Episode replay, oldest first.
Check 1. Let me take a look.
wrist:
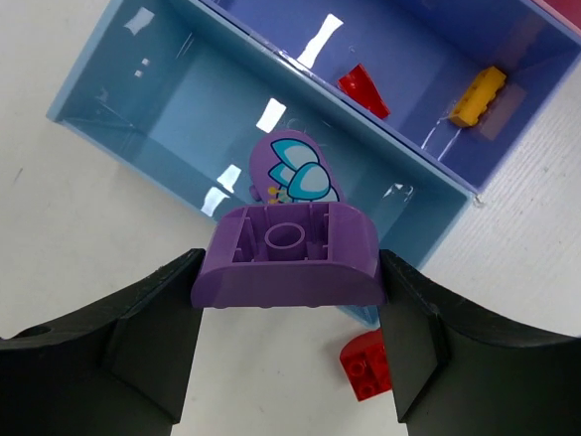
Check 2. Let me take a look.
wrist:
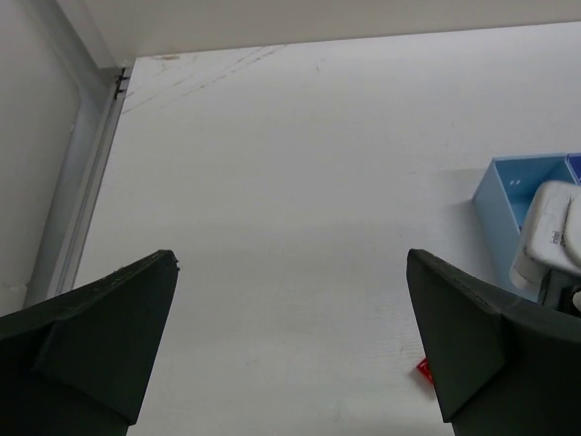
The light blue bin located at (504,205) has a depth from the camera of thirty-six centimetres.
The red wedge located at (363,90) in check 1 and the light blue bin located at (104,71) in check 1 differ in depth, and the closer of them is the light blue bin.
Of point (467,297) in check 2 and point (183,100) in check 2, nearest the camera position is point (467,297) in check 2.
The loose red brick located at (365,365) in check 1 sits twenty-three centimetres from the camera.
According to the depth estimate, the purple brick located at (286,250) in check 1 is twelve centimetres from the camera.
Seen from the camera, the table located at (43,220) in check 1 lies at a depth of twenty-four centimetres.
